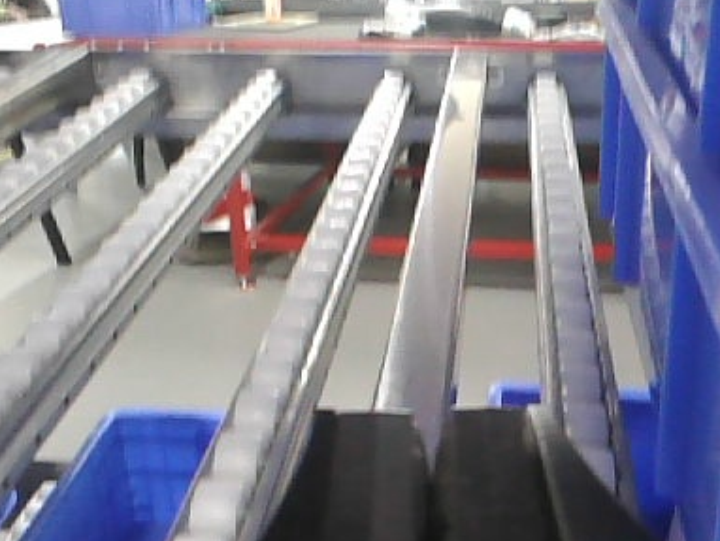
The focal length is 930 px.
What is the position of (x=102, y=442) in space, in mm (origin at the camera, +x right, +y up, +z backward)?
(-298, -199, -1118)

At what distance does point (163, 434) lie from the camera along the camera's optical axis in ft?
3.707

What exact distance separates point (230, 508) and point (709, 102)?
273mm

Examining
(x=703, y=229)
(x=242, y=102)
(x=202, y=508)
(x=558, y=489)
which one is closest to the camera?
(x=558, y=489)

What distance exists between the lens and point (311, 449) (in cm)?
10.7

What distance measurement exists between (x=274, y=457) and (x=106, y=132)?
21.19 inches

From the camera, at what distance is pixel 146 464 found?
116.4 cm

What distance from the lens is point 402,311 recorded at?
1.849 feet

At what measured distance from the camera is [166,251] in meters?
0.714

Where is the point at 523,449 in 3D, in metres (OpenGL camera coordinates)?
(0.019, -0.020, -0.106)

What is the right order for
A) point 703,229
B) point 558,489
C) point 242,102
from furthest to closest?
point 242,102 > point 703,229 > point 558,489

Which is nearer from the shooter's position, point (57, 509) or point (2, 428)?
point (2, 428)

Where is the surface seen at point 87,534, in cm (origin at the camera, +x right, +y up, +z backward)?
(-30.9, -30.0, -110.4)

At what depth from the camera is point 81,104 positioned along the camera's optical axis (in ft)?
3.431

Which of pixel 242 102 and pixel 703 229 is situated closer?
pixel 703 229

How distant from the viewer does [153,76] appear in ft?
3.437

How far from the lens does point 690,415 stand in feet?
1.229

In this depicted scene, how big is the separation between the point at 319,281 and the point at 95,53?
22.59 inches

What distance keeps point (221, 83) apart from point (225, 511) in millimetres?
701

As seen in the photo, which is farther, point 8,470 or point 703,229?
point 8,470

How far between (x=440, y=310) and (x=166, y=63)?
0.617m

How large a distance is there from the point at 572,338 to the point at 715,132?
0.825ft

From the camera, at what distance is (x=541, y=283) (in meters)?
0.642
